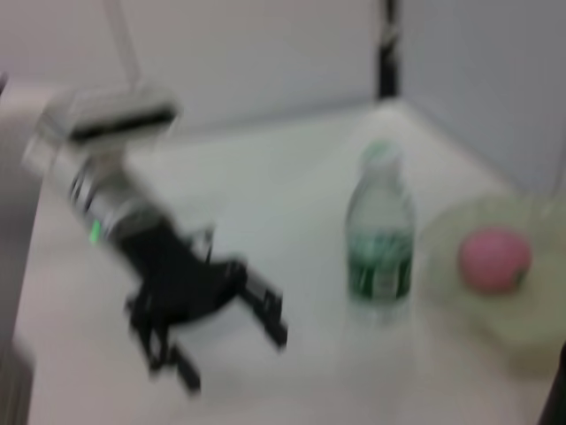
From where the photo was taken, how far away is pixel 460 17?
0.697m

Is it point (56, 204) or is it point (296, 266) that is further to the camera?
point (56, 204)

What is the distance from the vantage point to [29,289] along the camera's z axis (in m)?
0.567

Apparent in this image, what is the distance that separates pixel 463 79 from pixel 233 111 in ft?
1.186

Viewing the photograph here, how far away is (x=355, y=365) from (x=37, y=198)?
630 mm

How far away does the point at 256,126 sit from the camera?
2.929ft

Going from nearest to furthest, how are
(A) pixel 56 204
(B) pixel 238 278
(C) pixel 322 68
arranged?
(B) pixel 238 278 < (A) pixel 56 204 < (C) pixel 322 68

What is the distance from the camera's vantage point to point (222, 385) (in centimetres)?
44.9

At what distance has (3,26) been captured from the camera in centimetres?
73.1

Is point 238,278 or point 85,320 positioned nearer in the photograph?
point 238,278

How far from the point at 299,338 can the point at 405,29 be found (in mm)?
572

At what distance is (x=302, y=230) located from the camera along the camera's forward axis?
62.5 cm

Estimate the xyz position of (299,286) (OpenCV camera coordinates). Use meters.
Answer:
(0.011, 0.074, 0.545)

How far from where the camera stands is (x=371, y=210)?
432 millimetres

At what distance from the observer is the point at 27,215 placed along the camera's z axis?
874 mm

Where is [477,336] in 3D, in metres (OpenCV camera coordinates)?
(0.166, 0.109, 0.477)

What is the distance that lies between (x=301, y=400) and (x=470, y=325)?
171mm

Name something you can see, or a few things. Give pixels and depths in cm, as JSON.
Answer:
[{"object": "bottle", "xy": [379, 234], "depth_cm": 43.8}, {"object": "peach", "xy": [494, 258], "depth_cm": 49.1}]
